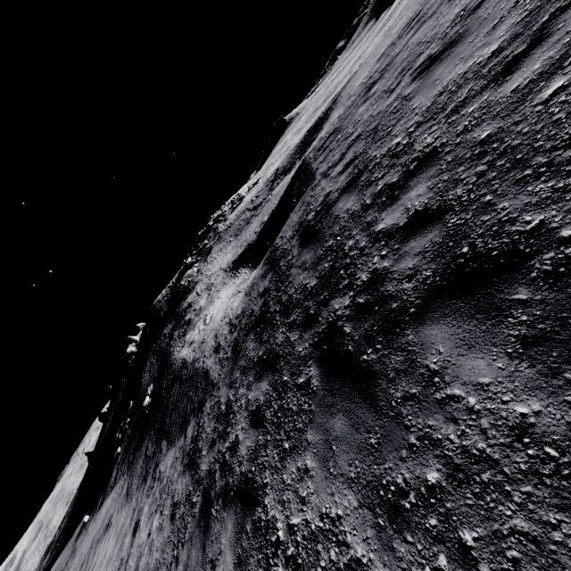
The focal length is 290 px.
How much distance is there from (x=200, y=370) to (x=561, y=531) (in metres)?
11.2

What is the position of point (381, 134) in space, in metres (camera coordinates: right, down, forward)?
(1.97, -3.11, 5.87)

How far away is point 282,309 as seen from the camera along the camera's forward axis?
6.39 m

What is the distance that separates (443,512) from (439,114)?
466cm

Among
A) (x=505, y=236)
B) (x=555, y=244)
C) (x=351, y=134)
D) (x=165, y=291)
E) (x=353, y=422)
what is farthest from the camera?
(x=165, y=291)

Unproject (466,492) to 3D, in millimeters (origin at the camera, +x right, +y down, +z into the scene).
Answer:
(1117, 1277, 1766)

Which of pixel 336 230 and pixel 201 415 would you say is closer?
pixel 336 230

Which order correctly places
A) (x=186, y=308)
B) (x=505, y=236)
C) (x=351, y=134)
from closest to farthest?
(x=505, y=236) < (x=351, y=134) < (x=186, y=308)

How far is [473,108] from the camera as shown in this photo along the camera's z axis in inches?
134

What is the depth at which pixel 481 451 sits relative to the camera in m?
1.79

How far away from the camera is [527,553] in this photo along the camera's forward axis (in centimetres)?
142

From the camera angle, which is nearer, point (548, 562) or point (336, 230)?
point (548, 562)

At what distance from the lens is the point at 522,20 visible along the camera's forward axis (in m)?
3.43

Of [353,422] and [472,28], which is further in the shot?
[472,28]

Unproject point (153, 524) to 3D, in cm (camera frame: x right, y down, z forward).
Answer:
(-356, 645, 771)

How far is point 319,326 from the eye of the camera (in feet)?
14.5

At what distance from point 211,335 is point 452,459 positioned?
12100 millimetres

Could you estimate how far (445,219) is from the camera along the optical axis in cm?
296

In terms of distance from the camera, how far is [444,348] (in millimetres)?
2324

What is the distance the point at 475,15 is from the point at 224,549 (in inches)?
358

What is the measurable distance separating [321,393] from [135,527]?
10.1 metres

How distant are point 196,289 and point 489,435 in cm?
2713

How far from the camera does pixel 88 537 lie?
1741 cm
